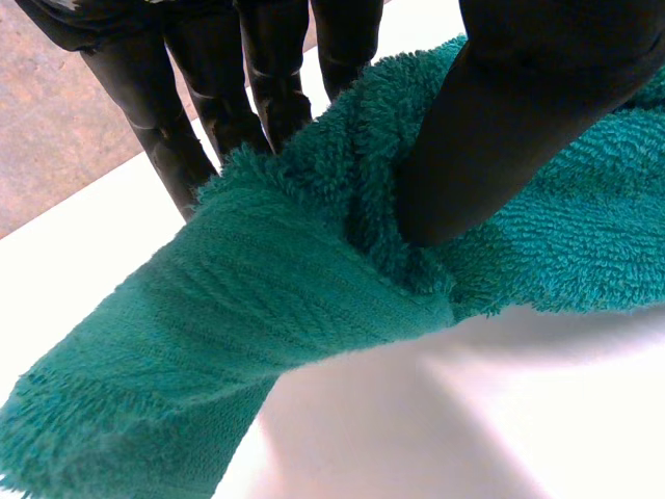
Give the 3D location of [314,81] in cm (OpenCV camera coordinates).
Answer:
(-2.6, -23.1, 54.7)

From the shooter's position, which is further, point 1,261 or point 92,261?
point 1,261

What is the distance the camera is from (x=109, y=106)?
23.95 inches

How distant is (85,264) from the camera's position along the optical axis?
0.399 metres

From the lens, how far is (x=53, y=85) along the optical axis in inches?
22.40

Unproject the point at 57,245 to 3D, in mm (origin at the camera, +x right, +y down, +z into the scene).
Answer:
(-325, -8, 477)

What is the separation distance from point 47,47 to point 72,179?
7.23 inches

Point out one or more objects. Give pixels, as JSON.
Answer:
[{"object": "cloth", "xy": [261, 300]}]

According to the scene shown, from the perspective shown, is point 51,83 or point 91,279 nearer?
point 91,279

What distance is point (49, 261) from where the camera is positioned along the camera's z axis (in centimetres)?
44.9

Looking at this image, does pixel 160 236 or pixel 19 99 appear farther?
pixel 19 99

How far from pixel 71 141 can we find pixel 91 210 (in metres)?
0.158

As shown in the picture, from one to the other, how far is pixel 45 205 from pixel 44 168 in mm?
57

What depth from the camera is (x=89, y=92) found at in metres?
0.591

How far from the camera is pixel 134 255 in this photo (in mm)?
367

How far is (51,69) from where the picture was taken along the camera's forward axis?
0.560 m

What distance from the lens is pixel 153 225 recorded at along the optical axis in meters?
0.401

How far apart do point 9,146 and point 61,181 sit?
0.249 feet
